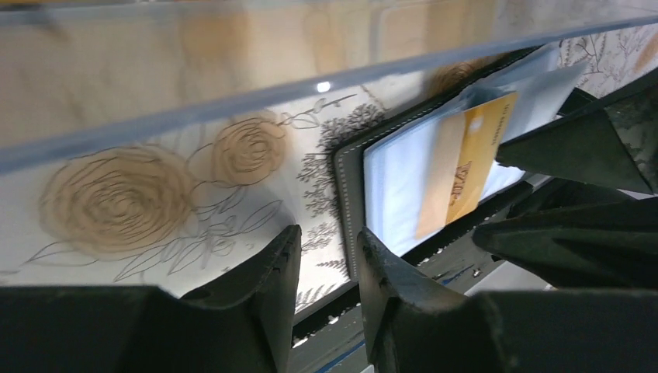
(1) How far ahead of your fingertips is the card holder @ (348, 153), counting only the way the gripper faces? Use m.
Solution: approx. 0.018 m
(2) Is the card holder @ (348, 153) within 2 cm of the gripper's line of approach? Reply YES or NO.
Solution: NO
